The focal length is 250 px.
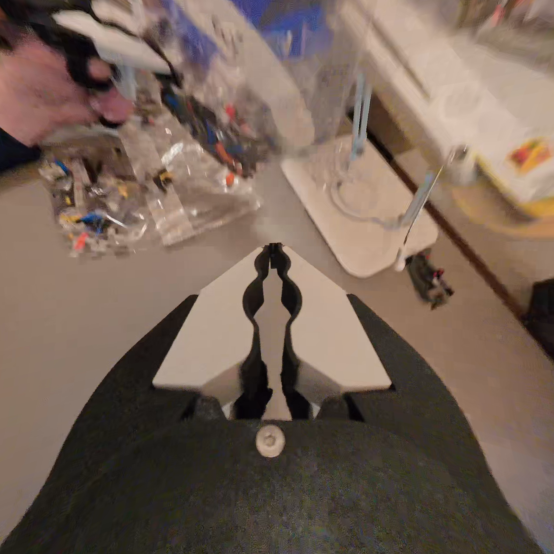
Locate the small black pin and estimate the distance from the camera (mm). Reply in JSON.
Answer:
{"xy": [274, 253], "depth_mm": 130}

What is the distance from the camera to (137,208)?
1.052 feet

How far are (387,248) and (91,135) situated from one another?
1.512ft

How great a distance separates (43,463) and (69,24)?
1.305 ft

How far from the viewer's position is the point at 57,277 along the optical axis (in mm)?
281

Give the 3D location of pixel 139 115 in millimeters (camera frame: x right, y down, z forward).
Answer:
(-216, -256, 377)

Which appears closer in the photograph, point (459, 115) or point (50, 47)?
point (459, 115)

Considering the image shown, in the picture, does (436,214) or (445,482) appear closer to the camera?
(445,482)

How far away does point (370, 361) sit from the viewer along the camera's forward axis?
71 millimetres

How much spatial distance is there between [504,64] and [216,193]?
0.302 meters

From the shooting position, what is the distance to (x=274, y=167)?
14.84 inches

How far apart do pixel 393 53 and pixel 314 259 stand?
0.211m

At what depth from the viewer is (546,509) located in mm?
257

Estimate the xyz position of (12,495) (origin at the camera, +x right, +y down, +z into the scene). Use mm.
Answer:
(-227, 186, 212)

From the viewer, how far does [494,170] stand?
163mm

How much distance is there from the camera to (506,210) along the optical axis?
170 millimetres

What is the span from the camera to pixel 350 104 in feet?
1.196

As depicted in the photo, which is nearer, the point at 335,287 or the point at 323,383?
the point at 323,383

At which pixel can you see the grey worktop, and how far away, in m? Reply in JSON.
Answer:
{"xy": [76, 311], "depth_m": 0.271}
